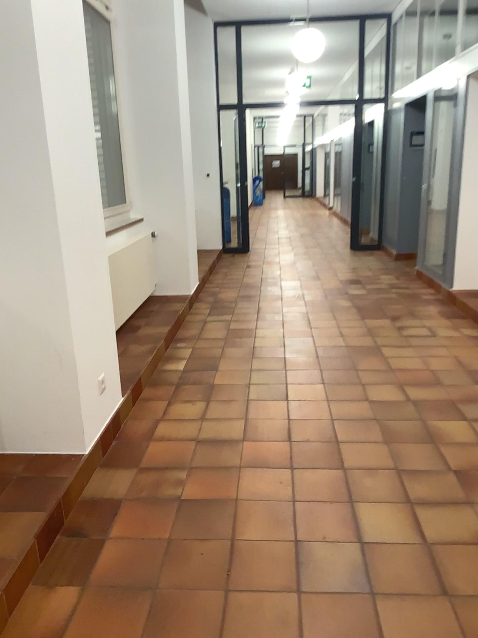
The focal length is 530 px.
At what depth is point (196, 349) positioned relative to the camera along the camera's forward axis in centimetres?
416

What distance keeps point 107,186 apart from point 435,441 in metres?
3.61

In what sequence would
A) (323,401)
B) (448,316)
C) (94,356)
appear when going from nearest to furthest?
(94,356) → (323,401) → (448,316)

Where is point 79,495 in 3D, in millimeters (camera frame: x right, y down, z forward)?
(-702, 815, 2338)

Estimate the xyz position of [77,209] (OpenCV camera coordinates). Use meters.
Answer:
(-0.73, -0.47, 2.40)

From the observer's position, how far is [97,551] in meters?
2.02

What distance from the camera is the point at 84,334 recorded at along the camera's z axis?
2.54 metres

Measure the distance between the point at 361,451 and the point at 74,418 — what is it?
141 centimetres

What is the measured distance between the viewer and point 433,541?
2012mm

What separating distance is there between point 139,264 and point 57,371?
2.42 m

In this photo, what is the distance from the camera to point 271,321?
15.7 ft

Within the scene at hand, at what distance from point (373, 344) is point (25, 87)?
3.05 meters

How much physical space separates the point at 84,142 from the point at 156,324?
89.4 inches

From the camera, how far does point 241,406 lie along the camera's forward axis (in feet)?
10.5

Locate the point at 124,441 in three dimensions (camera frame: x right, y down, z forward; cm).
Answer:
(-61, 69, 281)

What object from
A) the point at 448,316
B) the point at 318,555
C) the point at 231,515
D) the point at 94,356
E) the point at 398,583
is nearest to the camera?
the point at 398,583

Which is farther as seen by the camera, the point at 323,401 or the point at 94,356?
the point at 323,401

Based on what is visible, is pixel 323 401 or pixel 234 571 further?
pixel 323 401

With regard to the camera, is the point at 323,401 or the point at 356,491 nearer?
the point at 356,491

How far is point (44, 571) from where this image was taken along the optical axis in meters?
1.93

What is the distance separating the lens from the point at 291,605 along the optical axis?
173 centimetres

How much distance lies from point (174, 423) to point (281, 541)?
1.13 m

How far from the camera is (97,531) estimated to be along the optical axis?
213 cm
